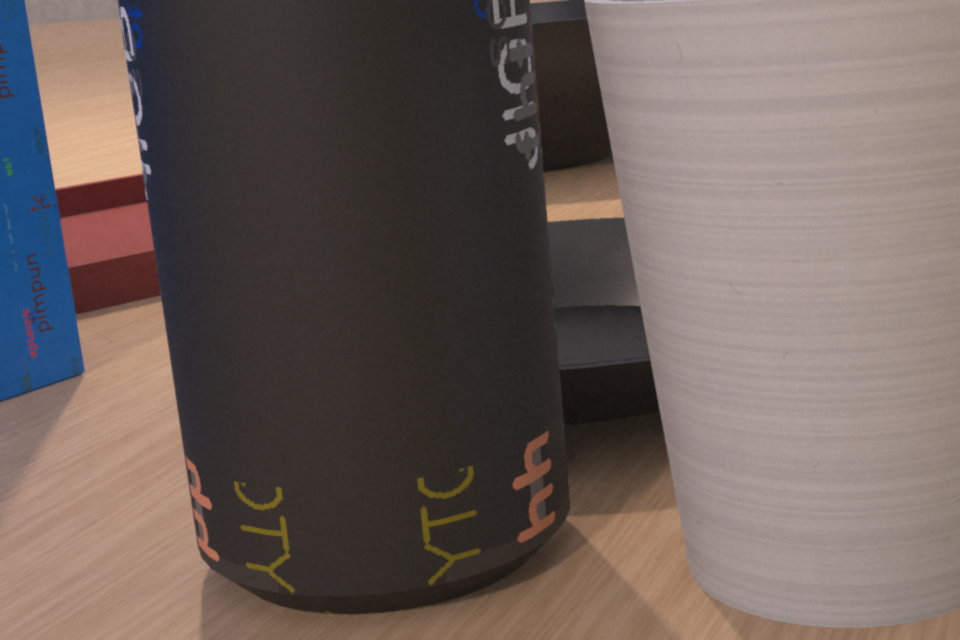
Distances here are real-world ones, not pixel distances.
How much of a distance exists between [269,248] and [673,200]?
0.195 feet

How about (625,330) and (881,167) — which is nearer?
(881,167)

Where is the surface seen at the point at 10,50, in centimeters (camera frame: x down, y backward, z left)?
(-6.7, -37.2, 11.8)

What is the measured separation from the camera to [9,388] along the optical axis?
380mm

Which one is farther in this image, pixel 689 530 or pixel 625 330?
pixel 625 330

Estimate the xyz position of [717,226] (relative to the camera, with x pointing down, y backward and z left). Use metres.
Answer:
(-0.013, -0.205, -0.033)

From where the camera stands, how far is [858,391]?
20.5 centimetres

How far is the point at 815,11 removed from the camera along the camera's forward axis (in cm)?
18.8

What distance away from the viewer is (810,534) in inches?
8.47

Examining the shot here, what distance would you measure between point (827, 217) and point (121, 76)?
1.43 m

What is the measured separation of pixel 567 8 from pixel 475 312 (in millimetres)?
571

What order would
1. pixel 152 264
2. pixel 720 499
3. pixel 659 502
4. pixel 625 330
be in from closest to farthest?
pixel 720 499 → pixel 659 502 → pixel 625 330 → pixel 152 264

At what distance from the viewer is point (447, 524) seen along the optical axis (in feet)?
0.76

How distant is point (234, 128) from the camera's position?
0.22 meters

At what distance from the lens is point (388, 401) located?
0.735 feet

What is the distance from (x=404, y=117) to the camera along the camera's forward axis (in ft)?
0.71

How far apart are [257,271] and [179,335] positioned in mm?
23

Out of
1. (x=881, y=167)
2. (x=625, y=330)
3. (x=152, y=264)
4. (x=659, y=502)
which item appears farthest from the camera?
(x=152, y=264)

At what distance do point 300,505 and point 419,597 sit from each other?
25mm

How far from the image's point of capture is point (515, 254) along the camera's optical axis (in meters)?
0.23

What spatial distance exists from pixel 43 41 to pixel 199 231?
2.56 metres

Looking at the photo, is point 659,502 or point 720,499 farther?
point 659,502

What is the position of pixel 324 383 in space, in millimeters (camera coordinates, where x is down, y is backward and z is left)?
(10, -223, 23)
